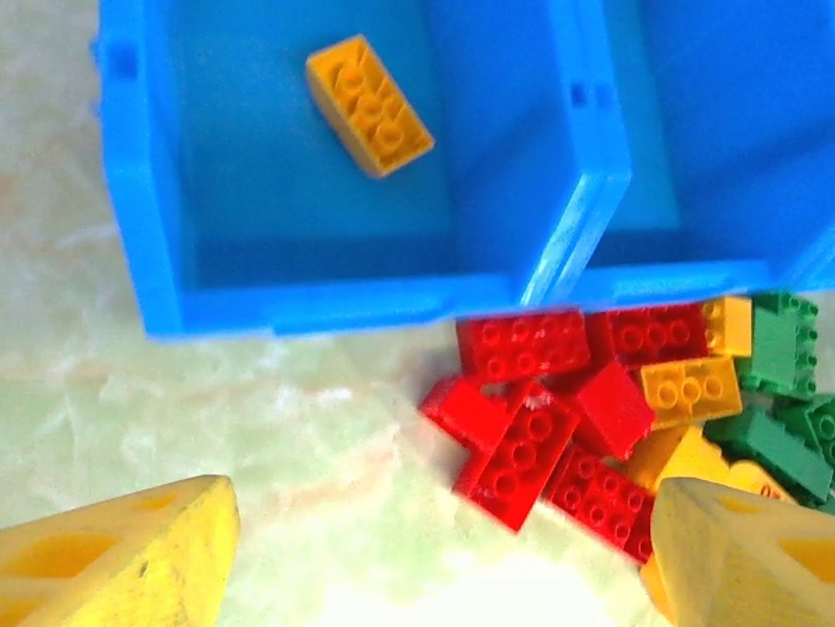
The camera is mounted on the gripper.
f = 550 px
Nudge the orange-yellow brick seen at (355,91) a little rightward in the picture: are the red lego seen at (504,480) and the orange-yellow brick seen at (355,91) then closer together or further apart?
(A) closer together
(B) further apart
A
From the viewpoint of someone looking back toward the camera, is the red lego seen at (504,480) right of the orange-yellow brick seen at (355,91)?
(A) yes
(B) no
B
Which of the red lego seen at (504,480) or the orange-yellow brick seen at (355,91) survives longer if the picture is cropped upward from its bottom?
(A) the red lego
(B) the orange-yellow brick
B
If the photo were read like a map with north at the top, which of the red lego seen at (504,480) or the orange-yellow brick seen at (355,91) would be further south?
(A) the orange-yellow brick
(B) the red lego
B
